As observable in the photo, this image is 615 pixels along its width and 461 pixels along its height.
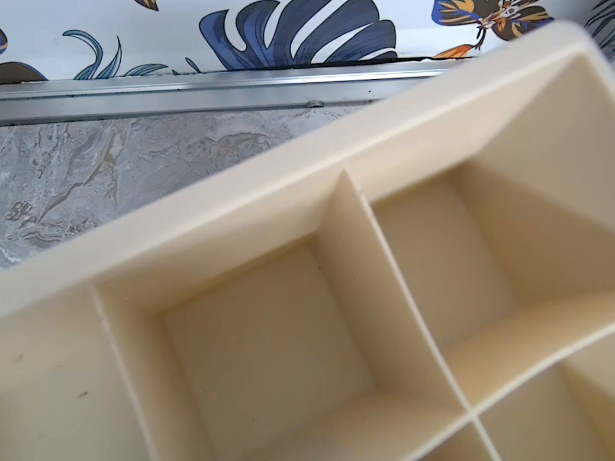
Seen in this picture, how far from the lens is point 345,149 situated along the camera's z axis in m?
0.08

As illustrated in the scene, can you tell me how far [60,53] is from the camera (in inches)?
15.02

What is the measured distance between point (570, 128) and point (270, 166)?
6.8cm

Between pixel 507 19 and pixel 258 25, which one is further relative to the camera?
pixel 507 19

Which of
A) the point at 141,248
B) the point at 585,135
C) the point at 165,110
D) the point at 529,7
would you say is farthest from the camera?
the point at 529,7

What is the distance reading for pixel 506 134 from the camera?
0.11 meters

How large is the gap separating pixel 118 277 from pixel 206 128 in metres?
0.34

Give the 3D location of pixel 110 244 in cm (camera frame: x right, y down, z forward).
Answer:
(-3.5, 0.2, 6.7)

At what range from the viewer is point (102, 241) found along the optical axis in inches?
2.63

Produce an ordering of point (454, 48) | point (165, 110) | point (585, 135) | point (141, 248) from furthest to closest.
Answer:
point (454, 48) → point (165, 110) → point (585, 135) → point (141, 248)

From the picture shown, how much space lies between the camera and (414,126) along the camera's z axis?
80 millimetres

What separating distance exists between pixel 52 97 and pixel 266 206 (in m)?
0.42

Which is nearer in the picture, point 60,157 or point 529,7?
point 60,157

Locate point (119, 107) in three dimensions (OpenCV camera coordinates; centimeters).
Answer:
(-19.3, -11.7, 38.8)

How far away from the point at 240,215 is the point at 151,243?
17 mm

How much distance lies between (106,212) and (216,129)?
0.422ft

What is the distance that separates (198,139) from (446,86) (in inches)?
13.11

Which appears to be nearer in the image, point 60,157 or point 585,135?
point 585,135

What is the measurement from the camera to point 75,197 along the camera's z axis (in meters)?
0.35

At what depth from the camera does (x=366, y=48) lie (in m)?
0.44

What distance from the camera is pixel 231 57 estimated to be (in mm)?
425

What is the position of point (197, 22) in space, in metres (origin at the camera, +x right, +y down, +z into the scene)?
(-0.106, -0.183, 0.375)

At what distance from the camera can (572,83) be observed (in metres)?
0.09
